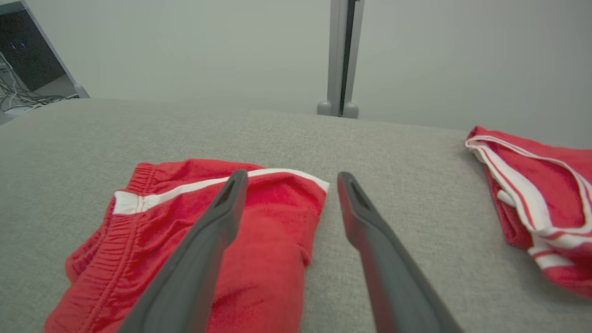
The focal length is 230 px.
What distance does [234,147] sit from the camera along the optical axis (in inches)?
11.15

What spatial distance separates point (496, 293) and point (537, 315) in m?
0.026

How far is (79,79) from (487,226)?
126.9 centimetres

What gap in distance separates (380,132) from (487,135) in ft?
0.382

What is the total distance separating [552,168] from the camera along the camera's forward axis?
20.5 centimetres

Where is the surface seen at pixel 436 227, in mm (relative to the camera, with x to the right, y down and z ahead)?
(115, 50, 187)

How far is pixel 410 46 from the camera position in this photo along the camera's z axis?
1.595 ft

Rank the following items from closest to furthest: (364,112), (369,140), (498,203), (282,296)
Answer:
(282,296)
(498,203)
(369,140)
(364,112)

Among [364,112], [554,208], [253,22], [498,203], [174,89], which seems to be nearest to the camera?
[554,208]

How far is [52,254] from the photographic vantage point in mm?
183

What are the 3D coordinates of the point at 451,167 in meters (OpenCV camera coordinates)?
(0.167, 0.001, 0.246)

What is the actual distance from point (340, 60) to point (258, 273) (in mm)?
548

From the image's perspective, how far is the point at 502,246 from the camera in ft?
0.566

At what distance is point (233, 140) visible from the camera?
0.294 m

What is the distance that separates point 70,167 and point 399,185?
377mm

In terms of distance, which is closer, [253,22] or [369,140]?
[369,140]

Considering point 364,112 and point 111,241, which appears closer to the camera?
point 111,241

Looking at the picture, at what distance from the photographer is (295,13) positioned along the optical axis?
505 millimetres

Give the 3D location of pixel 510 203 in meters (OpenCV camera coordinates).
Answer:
(0.179, 0.031, 0.186)

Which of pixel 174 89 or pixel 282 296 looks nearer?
pixel 282 296

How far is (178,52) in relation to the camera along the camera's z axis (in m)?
0.656

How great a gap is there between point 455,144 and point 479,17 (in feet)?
1.071

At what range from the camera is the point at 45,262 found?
17.7 cm
